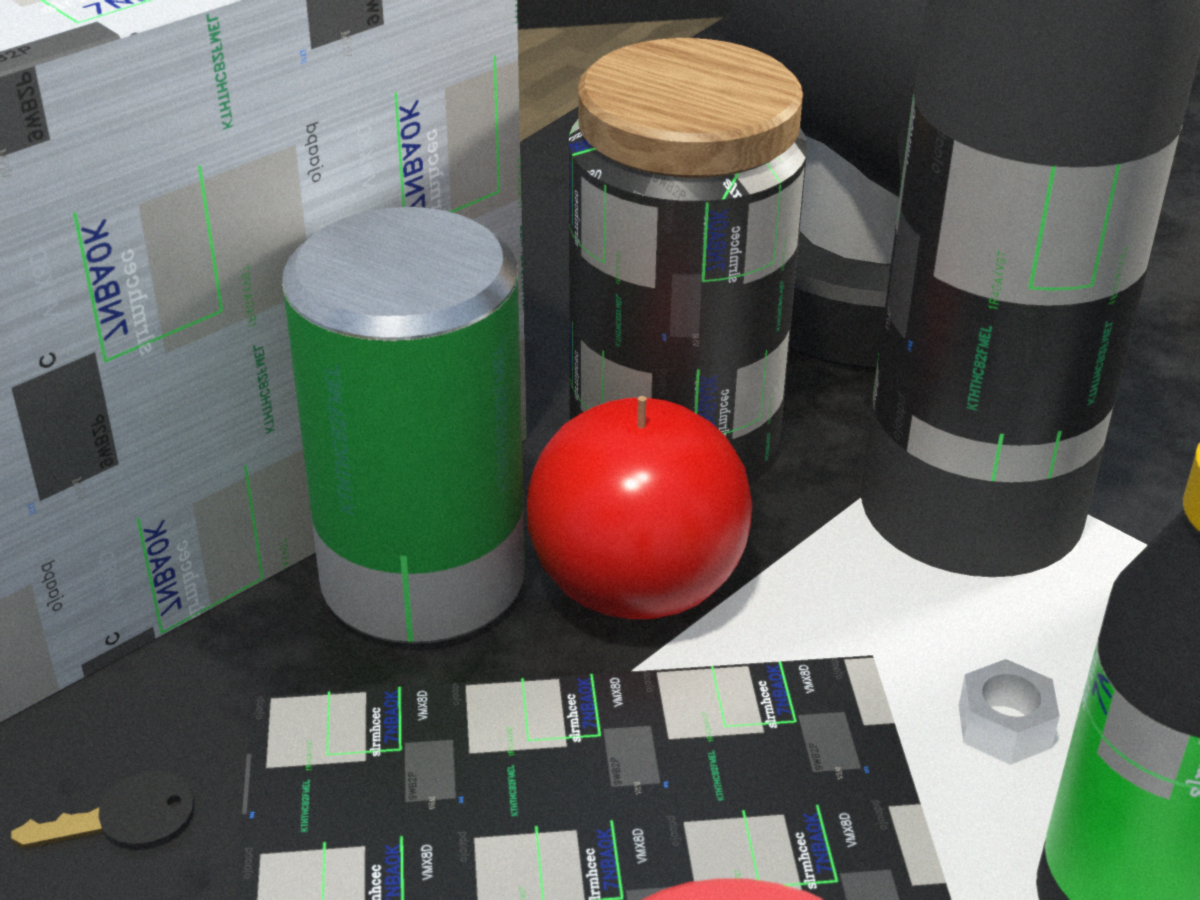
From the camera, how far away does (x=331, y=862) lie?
445 mm

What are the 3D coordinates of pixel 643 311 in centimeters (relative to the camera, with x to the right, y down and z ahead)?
(1.4, -4.4, 54.0)

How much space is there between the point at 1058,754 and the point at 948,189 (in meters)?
0.166

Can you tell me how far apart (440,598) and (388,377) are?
0.274ft

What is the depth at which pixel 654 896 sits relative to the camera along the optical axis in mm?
301

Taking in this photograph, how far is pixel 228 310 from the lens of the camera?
0.489 m

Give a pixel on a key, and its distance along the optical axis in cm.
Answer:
(123, 815), 47.3 cm

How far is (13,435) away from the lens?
45.8 centimetres

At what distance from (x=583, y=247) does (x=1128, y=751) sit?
0.781ft

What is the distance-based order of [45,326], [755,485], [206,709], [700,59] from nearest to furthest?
1. [45,326]
2. [206,709]
3. [700,59]
4. [755,485]

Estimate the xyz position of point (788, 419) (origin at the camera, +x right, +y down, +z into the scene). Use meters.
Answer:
(0.069, -0.011, 0.624)

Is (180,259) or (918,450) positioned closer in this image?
(180,259)

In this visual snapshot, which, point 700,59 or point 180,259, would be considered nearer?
point 180,259

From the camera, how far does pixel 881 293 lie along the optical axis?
2.060 feet

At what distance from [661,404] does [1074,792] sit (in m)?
0.172

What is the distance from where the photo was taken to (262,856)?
0.447 metres

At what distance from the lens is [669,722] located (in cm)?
48.5

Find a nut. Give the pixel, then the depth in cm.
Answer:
[1015, 695], 50.6 cm

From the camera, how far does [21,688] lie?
50.2 cm
